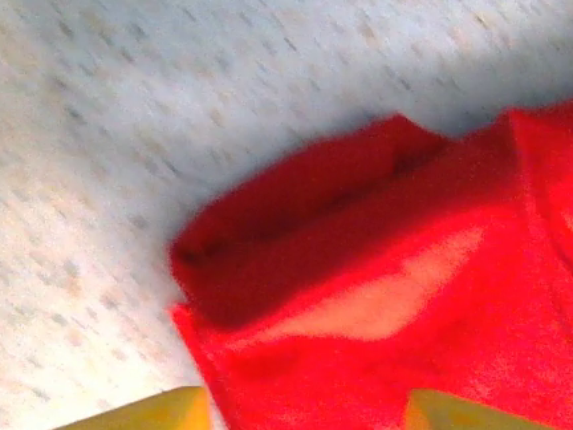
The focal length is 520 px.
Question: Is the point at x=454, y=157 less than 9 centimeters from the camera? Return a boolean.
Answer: False

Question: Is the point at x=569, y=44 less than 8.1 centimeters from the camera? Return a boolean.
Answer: False

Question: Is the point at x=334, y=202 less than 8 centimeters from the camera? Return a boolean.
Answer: False

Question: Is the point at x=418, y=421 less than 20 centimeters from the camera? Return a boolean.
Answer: True

